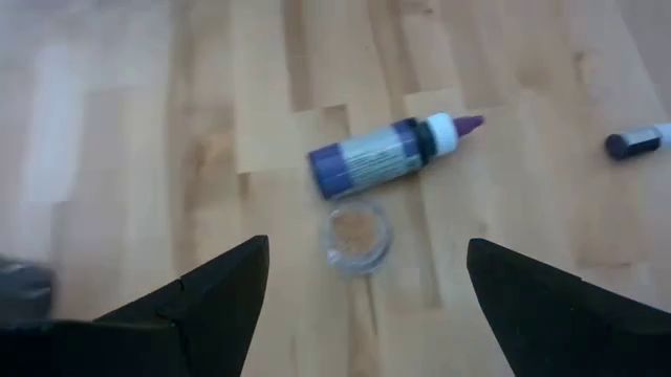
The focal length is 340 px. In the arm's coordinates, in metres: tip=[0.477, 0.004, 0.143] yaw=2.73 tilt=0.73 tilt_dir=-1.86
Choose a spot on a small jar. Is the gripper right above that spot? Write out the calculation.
Small jar: pixel (358, 235)
Spot straight below the gripper: (375, 289)
Gap right in the picture ≈ -0.007 m
Gap up in the picture ≈ 0.022 m
Picture right, in the arm's axes = (cos(yaw), sin(yaw)) = (cos(2.73), sin(2.73)) = (-0.916, 0.400)
Picture up, in the arm's axes = (-sin(yaw), cos(yaw)) = (-0.400, -0.916)
Move = gap right × picture right + gap up × picture up = -0.007 × (-0.916, 0.400) + 0.022 × (-0.400, -0.916) = (-0.002, -0.023) m
New position = tip + move = (0.477, 0.004) + (-0.002, -0.023) = (0.475, -0.019) m
Distance to move = √((-0.002)² + (-0.023)²) = 0.023 m
Lined up (within 0.02 m)? 0.023 ≥ 0.02, so no
